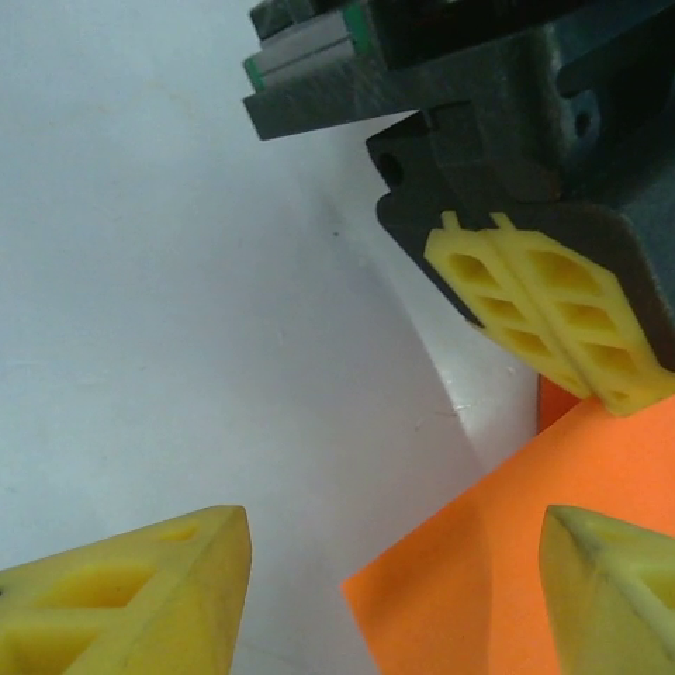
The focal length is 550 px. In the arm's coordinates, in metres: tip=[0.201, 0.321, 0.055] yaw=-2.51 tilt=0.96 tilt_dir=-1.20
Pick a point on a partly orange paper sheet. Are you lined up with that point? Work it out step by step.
Partly orange paper sheet: at (473, 596)
Spot straight below the gripper: (330, 552)
Gap right in the picture: about 0.037 m
Gap up in the picture: about -0.009 m
Picture right, in the arm's axes = (cos(yaw), sin(yaw)) = (cos(-2.51), sin(-2.51)) = (-0.807, -0.590)
Picture up, in the arm's axes = (-sin(yaw), cos(yaw)) = (0.590, -0.807)
Move = gap right * picture right + gap up * picture up = 0.037 * (-0.807, -0.590) + (-0.009) * (0.590, -0.807) = (-0.035, -0.015) m
Goal = tip + move = (0.201, 0.321) + (-0.035, -0.015) = (0.166, 0.306) m
Length of the move = sqrt((-0.035)^2 + (-0.015)^2) = 0.038 m
Lined up (within 0.02 m)? 0.038 >= 0.02, so no
